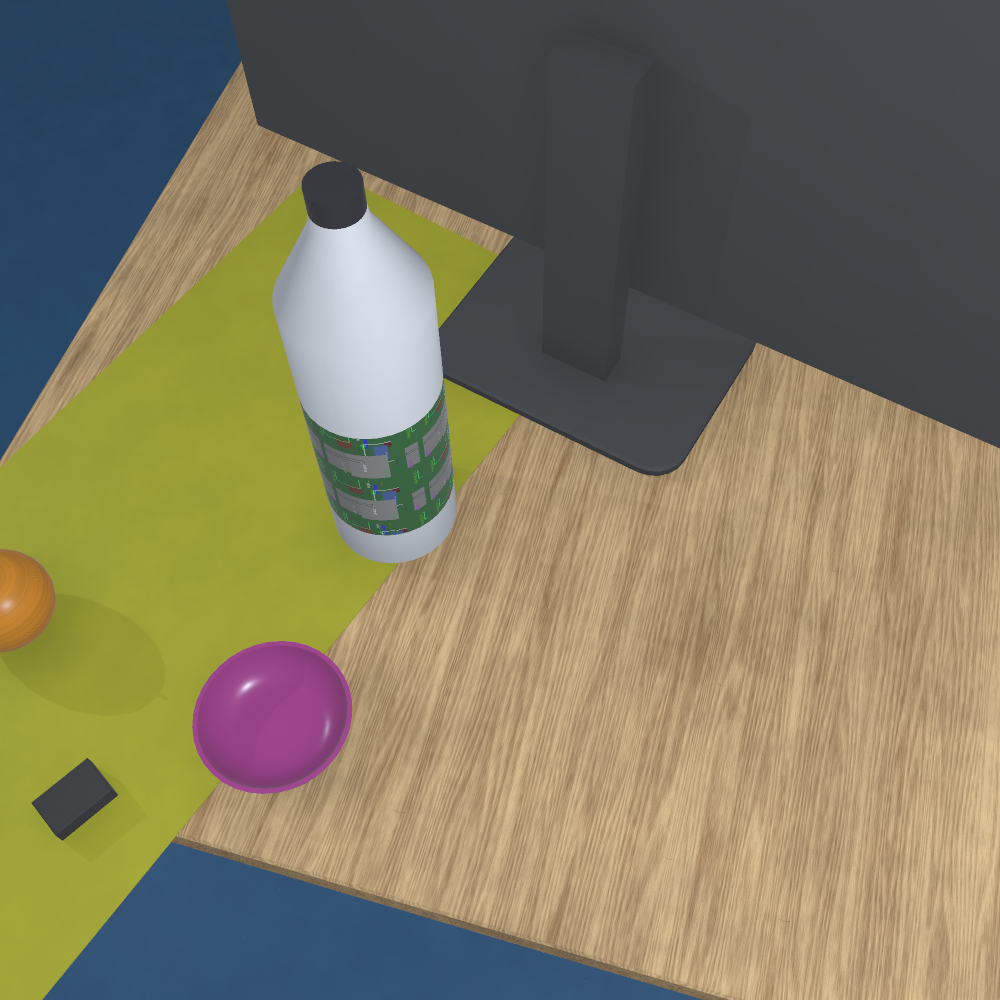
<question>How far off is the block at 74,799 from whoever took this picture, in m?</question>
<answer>about 0.694 m</answer>
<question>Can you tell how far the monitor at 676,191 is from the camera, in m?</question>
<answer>about 0.704 m</answer>
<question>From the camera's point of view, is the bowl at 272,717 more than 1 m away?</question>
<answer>no</answer>
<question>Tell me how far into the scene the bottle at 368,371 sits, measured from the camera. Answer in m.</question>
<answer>about 0.604 m</answer>
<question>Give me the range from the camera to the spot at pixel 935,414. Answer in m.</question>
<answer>about 0.731 m</answer>
